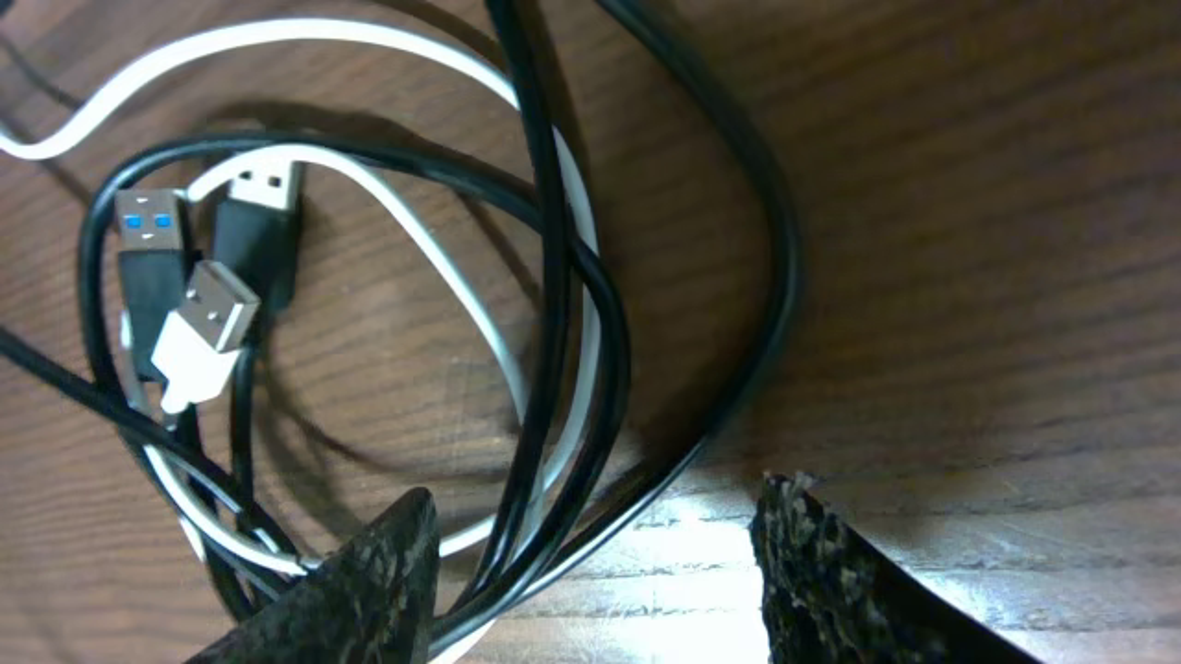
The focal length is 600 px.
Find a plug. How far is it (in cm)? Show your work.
Pixel: (207, 325)
Edges: (165, 325), (237, 358)
Size in pixels = sqrt((237 - 165)^2 + (358 - 325)^2) = 79 px
Physical size ≈ 1.4 cm
Distance from the camera = focal length * physical size / size in pixels = 600 * 1.4 / 79 = 10.6 cm
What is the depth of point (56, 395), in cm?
17.0
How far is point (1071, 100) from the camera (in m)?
0.08
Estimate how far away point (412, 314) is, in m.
0.12
